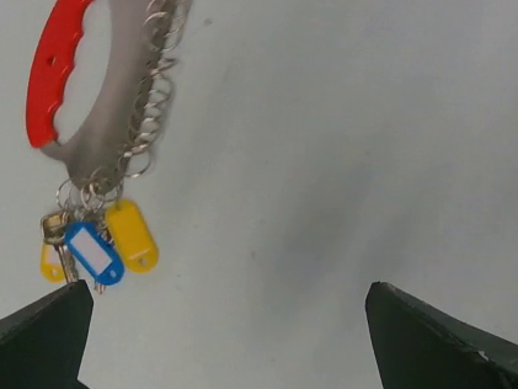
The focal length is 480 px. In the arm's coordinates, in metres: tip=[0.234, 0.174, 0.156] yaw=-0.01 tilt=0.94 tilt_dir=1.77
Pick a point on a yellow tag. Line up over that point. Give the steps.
Yellow tag: pixel (134, 243)
Going straight down, the gripper lands at: (298, 270)
Offset right in the picture ≈ -0.105 m
Offset up in the picture ≈ 0.017 m
Picture right, in the arm's axes = (cos(yaw), sin(yaw)) = (cos(-0.01), sin(-0.01)) = (1.000, -0.010)
Picture up, in the arm's axes = (-sin(yaw), cos(yaw)) = (0.010, 1.000)
Move = offset right · picture right + offset up · picture up = -0.105 · (1.000, -0.010) + 0.017 · (0.010, 1.000) = (-0.105, 0.018) m
Target = tip + move = (0.234, 0.174) + (-0.105, 0.018) = (0.129, 0.192) m
Distance to move = √((-0.105)² + 0.018²) = 0.107 m
Lined up before the move (within 0.02 m)? 0.107 ≥ 0.02, so no
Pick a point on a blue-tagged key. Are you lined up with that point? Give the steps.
Blue-tagged key: pixel (94, 252)
Going straight down, the gripper lands at: (298, 270)
Offset right in the picture ≈ -0.135 m
Offset up in the picture ≈ 0.011 m
Picture right, in the arm's axes = (cos(yaw), sin(yaw)) = (cos(-0.01), sin(-0.01)) = (1.000, -0.010)
Picture up, in the arm's axes = (-sin(yaw), cos(yaw)) = (0.010, 1.000)
Move = offset right · picture right + offset up · picture up = -0.135 · (1.000, -0.010) + 0.011 · (0.010, 1.000) = (-0.135, 0.012) m
Target = tip + move = (0.234, 0.174) + (-0.135, 0.012) = (0.099, 0.186) m
Distance to move = √((-0.135)² + 0.012²) = 0.136 m
Lined up (within 0.02 m)? 0.136 ≥ 0.02, so no
